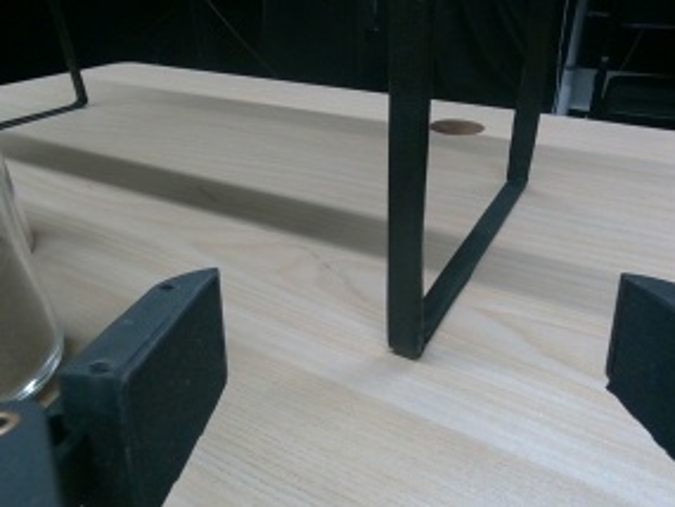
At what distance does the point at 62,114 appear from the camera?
1.115 ft

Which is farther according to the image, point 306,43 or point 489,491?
point 306,43

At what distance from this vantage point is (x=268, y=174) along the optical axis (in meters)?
0.23

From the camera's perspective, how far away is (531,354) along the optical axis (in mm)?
120

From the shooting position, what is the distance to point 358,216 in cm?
19.1

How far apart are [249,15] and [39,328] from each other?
3.847 ft

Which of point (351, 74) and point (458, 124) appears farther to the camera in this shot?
point (351, 74)

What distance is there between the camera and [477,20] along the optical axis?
153.7 centimetres

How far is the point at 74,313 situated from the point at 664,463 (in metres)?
0.14

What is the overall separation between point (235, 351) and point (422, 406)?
0.05m

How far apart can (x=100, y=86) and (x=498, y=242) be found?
36.9 centimetres

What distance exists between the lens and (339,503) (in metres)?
0.09

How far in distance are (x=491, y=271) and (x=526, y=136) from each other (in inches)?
2.83

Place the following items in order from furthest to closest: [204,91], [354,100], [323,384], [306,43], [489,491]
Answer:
[306,43] → [204,91] → [354,100] → [323,384] → [489,491]

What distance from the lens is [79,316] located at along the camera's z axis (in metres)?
0.14

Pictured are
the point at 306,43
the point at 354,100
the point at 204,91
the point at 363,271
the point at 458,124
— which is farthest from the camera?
the point at 306,43

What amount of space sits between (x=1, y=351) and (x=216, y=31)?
1206 mm

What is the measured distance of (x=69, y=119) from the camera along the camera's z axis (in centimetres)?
33.1

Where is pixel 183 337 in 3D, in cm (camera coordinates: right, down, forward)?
(-1.5, 0.8, 5.1)

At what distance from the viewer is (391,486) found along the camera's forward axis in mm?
91

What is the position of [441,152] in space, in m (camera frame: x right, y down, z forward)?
(0.052, -0.050, 0.253)

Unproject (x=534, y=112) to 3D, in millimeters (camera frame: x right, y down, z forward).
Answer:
(75, -54, 192)

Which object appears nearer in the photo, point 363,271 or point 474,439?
point 474,439
